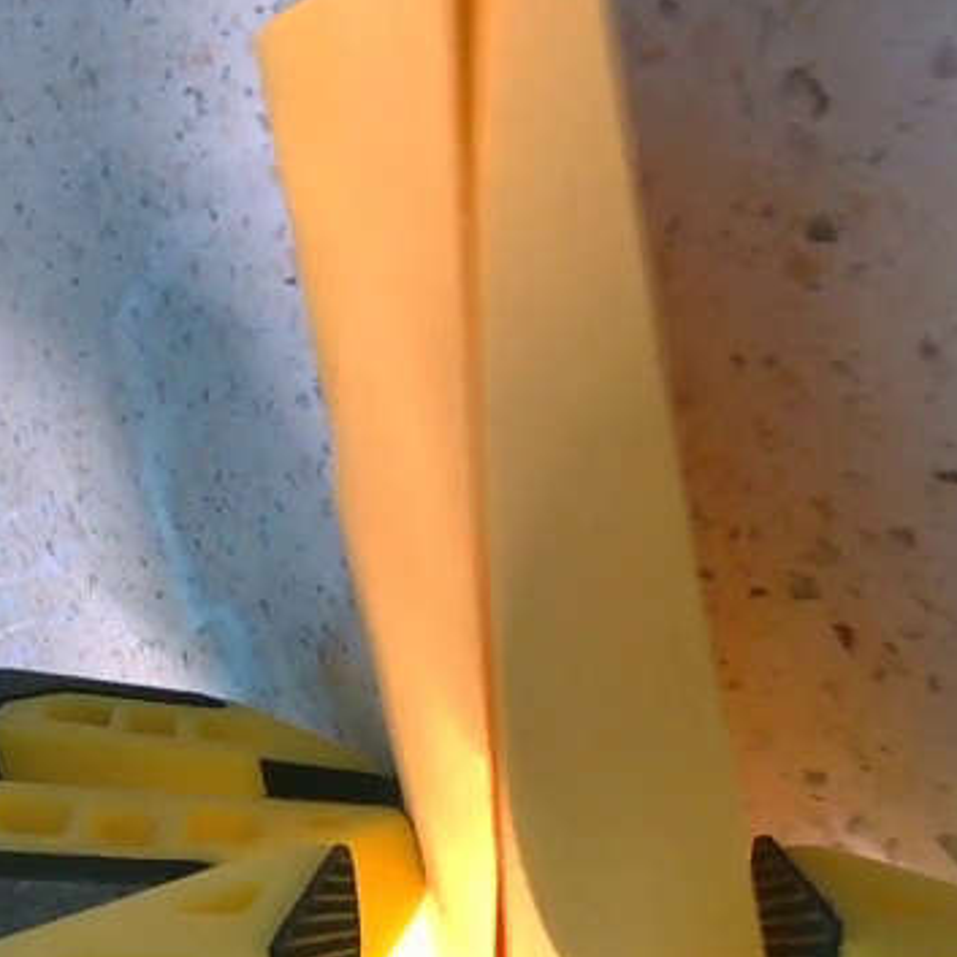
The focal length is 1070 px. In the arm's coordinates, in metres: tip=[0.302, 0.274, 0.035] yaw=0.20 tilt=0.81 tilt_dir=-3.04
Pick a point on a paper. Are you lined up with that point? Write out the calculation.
Paper: pixel (481, 383)
Spot straight below the gripper: (680, 806)
Error right in the picture ≈ -0.027 m
Error up in the picture ≈ 0.037 m
Picture right, in the arm's axes = (cos(yaw), sin(yaw)) = (cos(0.20), sin(0.20)) = (0.980, 0.199)
Picture up, in the arm's axes = (-sin(yaw), cos(yaw)) = (-0.199, 0.980)
Move = error right × picture right + error up × picture up = -0.027 × (0.980, 0.199) + 0.037 × (-0.199, 0.980) = (-0.034, 0.031) m
New position = tip + move = (0.302, 0.274) + (-0.034, 0.031) = (0.268, 0.305) m
Distance to move = √((-0.034)² + 0.031²) = 0.046 m
Lined up (within 0.02 m)? 0.046 ≥ 0.02, so no
